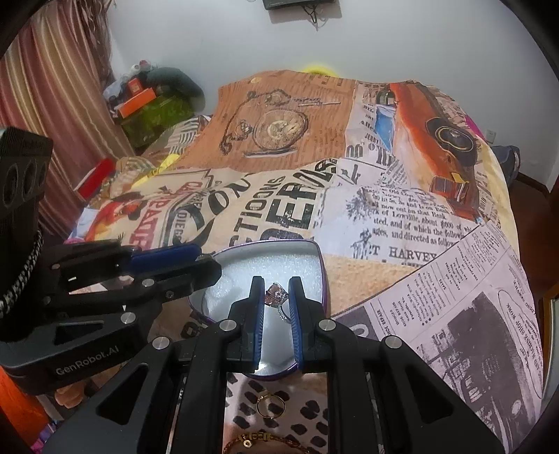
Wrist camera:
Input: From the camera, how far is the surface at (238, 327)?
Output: 78 mm
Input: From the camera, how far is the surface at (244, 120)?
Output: 473 mm
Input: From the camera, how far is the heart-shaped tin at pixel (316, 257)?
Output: 145 mm
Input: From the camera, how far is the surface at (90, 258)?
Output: 101 mm
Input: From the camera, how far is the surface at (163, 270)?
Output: 108 mm
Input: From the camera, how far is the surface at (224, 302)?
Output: 145 mm
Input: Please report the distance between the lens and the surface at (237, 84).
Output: 523 mm
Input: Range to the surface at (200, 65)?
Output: 1162 mm
